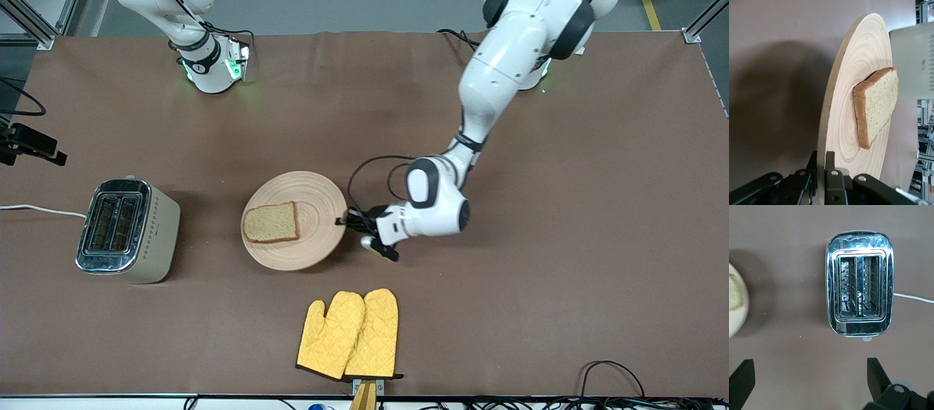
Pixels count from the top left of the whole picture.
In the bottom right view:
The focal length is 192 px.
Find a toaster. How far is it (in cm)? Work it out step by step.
Location: (859, 289)
Edges: (859, 230), (859, 337)
Span in the image = 337 - 230 = 107 px
Real span: about 24.6 cm
Depth = focal length * real span / span in the image = 192 * 24.6 / 107 = 44.1 cm
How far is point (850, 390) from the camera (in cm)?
68.7
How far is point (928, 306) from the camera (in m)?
0.618
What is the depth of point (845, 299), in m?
0.546
